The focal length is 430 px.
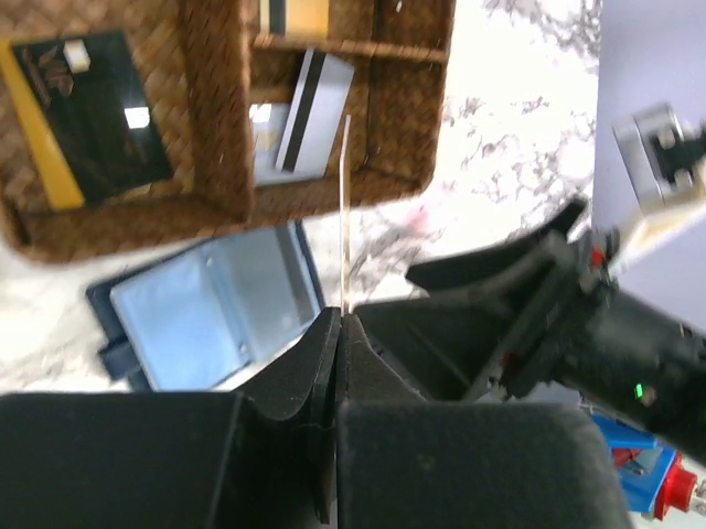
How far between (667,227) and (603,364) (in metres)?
0.066

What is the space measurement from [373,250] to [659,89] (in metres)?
0.539

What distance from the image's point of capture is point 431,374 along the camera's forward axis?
0.220 m

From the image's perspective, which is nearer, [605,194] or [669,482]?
[605,194]

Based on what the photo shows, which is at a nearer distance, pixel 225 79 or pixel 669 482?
pixel 225 79

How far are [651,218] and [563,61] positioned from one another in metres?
0.495

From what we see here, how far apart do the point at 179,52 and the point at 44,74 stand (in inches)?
2.79

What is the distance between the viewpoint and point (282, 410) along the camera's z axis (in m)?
0.067

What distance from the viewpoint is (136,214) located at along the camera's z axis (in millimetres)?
248

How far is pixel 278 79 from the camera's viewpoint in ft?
0.975

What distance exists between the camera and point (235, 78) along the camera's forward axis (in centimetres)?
21.1

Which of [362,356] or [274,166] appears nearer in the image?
[362,356]

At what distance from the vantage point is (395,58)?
0.325 m

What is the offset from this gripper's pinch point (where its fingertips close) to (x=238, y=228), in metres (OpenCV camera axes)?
(-0.057, -0.041, 0.086)

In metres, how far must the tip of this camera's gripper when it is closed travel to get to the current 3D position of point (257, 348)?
0.202

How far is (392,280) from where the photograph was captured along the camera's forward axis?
426 millimetres

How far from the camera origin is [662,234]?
0.597 feet

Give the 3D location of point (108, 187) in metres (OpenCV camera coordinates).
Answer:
(-0.145, -0.048, 0.251)

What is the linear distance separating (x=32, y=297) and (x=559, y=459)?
11.32 inches

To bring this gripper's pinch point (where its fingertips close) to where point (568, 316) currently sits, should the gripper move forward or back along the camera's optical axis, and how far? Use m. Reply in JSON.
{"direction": "forward", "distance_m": 0.040}

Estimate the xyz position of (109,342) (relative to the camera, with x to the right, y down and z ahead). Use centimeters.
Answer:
(-15.3, 4.5, 26.6)

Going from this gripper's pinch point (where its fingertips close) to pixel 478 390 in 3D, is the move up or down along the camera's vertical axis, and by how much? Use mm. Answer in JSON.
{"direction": "down", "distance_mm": 39}

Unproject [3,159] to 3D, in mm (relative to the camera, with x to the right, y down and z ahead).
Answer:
(-179, -56, 217)

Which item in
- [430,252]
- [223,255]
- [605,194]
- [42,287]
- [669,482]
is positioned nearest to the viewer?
[42,287]

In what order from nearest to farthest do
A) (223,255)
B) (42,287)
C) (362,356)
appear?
1. (362,356)
2. (42,287)
3. (223,255)

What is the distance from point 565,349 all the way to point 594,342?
1.4 cm

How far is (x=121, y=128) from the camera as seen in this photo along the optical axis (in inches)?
9.66
